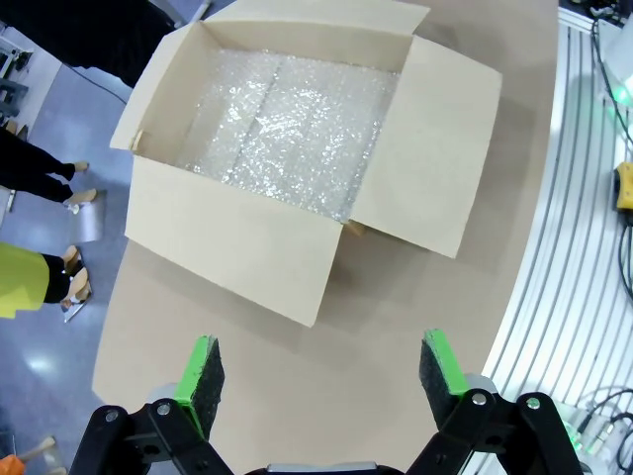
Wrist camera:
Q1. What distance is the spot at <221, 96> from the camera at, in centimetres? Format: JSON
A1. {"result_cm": 55.4}

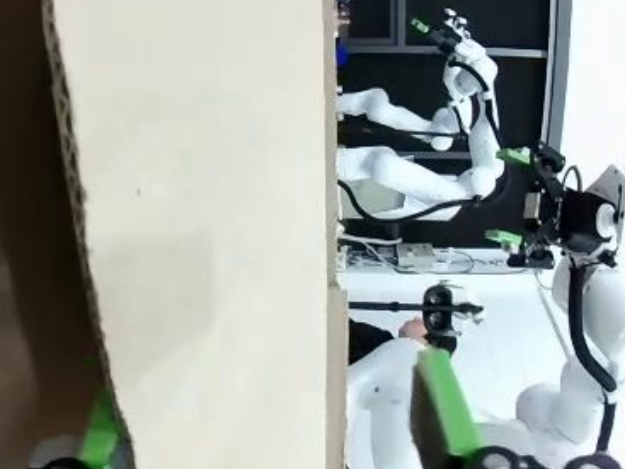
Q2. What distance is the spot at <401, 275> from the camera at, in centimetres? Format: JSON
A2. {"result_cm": 508.0}

